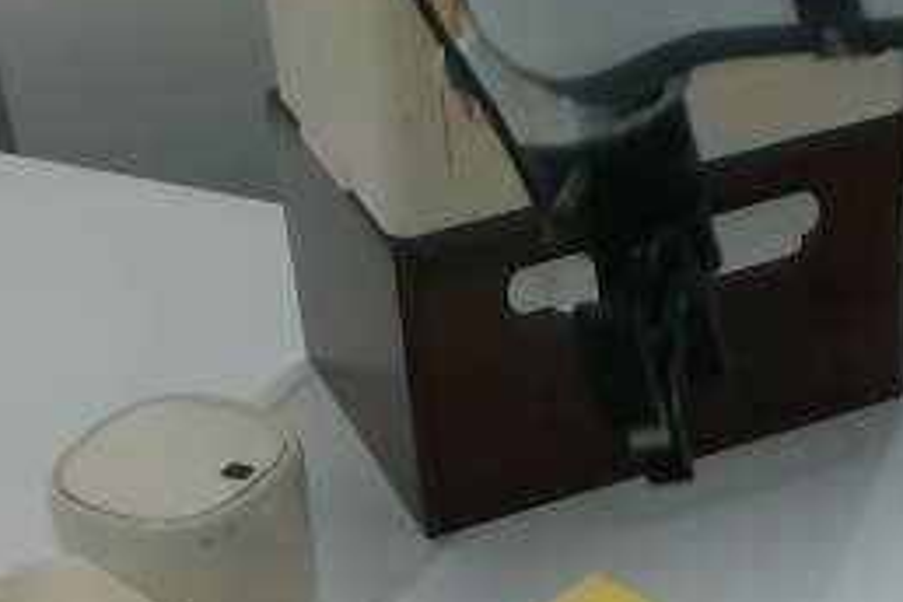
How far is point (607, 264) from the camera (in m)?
0.911
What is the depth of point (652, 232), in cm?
90.4
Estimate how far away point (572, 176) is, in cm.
89.5
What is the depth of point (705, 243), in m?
1.006
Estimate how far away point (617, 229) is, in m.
0.902
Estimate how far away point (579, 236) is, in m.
0.909
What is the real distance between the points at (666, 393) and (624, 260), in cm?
6.1
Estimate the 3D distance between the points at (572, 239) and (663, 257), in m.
0.050
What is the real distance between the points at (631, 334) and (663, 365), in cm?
4.0
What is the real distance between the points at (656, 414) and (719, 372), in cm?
12.7
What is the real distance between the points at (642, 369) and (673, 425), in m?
0.048
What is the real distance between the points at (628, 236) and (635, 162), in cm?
3.3
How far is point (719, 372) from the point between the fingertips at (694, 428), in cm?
4.4
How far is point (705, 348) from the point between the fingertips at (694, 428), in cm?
4.7
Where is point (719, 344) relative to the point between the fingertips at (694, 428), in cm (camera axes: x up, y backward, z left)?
4.0, -2.3, -1.4
